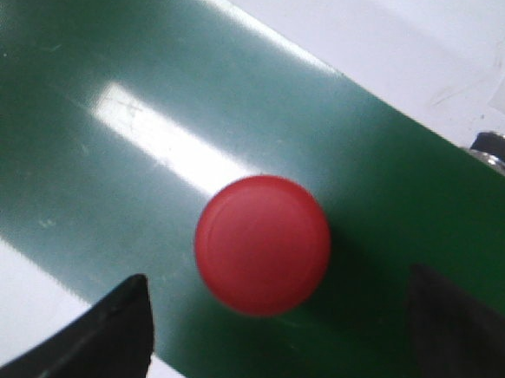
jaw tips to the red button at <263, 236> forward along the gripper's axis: 0.7 centimeters
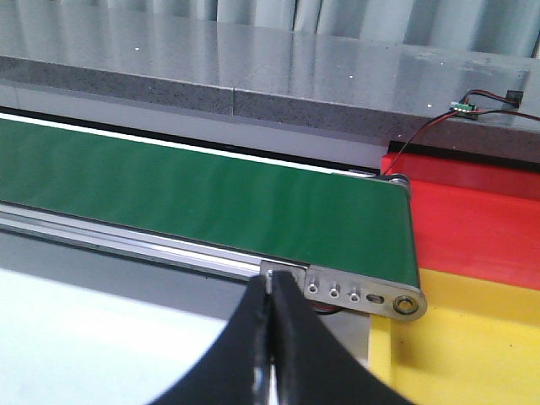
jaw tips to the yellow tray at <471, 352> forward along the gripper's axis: 16.2 centimeters
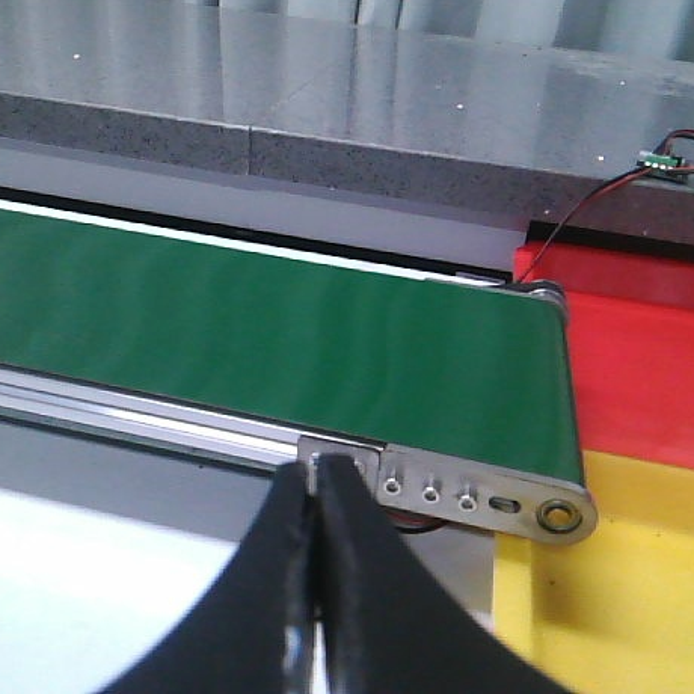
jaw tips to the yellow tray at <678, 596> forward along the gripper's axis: 16.2 centimeters
